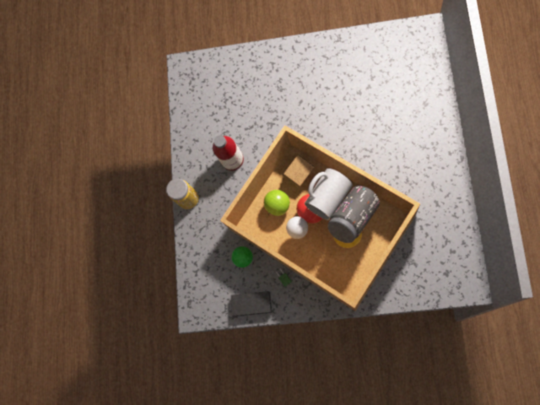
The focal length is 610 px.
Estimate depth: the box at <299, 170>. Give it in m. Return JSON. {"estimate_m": 1.61}
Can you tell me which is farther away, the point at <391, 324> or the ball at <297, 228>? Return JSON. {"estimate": "point at <391, 324>"}
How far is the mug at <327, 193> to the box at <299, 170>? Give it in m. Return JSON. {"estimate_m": 0.15}
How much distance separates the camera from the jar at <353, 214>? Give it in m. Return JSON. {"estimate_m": 1.46}
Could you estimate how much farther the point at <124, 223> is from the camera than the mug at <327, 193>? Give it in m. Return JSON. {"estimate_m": 0.93}
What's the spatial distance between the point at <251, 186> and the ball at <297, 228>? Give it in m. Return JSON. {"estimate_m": 0.16}
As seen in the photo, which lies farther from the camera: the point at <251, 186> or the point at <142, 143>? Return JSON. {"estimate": "point at <142, 143>"}
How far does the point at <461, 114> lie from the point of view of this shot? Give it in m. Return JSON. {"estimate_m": 1.60}
